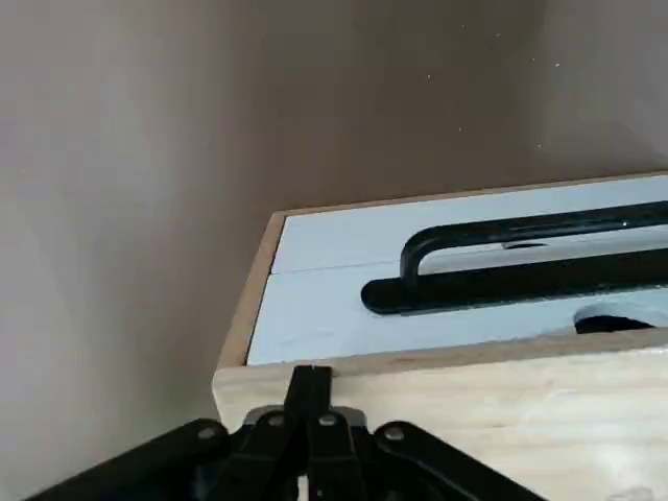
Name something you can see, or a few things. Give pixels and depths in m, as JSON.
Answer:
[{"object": "black bar handle", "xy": [522, 266], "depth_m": 0.201}]

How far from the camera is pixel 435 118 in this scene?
0.313m

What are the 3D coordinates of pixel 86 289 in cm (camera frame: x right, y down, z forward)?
(-23.4, 3.1, 37.6)

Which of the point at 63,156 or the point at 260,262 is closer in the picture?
the point at 260,262

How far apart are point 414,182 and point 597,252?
0.158 metres

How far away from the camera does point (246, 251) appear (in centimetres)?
36.1

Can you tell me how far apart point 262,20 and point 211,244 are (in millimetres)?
183

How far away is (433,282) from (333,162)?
0.163 metres

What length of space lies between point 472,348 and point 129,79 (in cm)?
30.0

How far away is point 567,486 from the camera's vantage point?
191 mm

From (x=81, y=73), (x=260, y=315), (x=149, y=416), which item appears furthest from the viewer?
(x=149, y=416)

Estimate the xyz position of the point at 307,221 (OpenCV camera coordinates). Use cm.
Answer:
(-2.2, -2.7, 31.5)

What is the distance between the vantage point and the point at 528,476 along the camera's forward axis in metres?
0.188

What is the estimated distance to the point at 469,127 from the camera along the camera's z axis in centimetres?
31.7

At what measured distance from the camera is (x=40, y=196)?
33.7 cm

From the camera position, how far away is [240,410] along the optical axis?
0.540ft

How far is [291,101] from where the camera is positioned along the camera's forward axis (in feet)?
1.007

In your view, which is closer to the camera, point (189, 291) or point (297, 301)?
point (297, 301)
